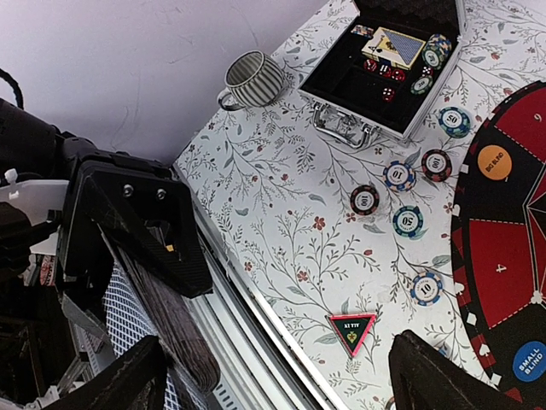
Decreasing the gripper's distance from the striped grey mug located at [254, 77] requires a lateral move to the left.
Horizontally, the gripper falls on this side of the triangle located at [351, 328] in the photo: left
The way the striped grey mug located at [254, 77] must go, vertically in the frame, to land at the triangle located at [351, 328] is down.
